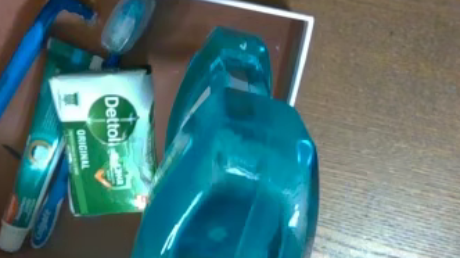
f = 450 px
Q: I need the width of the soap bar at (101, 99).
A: approximately 4.9 cm
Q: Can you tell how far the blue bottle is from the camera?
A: approximately 8.2 cm
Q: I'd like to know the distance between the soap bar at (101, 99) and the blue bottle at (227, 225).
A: approximately 17.5 cm
